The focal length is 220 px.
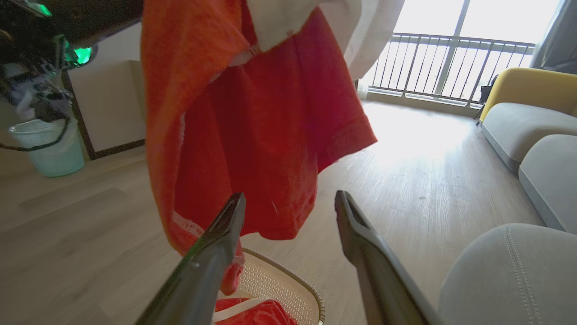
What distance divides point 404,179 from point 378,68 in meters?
2.67

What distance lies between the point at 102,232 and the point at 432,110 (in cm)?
360.0

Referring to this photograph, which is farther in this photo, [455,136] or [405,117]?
[405,117]

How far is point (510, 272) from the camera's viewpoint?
0.33 meters

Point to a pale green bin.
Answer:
(53,150)

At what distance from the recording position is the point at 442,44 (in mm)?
2949

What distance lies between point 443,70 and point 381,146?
2.33 m

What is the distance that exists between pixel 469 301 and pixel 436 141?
1796 millimetres

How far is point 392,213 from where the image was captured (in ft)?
3.16

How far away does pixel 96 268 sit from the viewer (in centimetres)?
65.3

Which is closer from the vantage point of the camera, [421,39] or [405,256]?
[405,256]

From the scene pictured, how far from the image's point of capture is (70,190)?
1.00 metres

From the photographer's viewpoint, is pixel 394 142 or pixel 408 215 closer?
pixel 408 215

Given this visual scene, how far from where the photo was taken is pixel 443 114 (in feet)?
9.31

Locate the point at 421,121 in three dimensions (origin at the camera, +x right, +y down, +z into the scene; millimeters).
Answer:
(1461, -449, 2430)

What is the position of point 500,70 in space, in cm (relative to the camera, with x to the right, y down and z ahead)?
(269.5, -117.1, 273.3)

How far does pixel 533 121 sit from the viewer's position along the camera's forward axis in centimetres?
132.3

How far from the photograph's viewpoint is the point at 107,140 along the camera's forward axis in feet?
4.45
